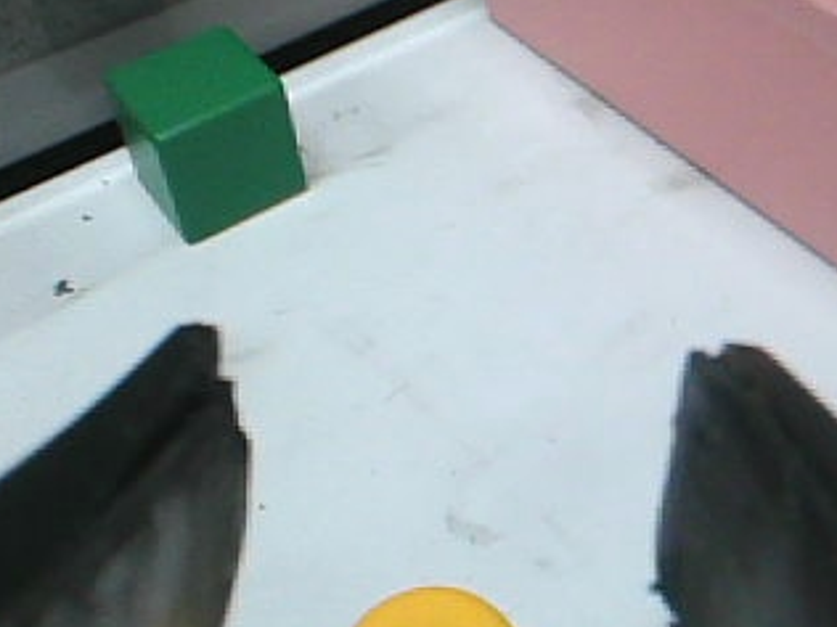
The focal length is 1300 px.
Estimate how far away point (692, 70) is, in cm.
42.6
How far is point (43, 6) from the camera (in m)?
0.455
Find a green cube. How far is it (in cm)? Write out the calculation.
Pixel: (202, 107)
Edge pixels: (175, 46), (245, 217)
Size in the image = √((245 − 175)² + (217 − 46)²) = 185 px
Real size ≈ 6.6 cm
Depth = focal length × real size ÷ size in the image = 1300 × 6.6 ÷ 185 = 46.4 cm
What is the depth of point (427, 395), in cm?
39.5
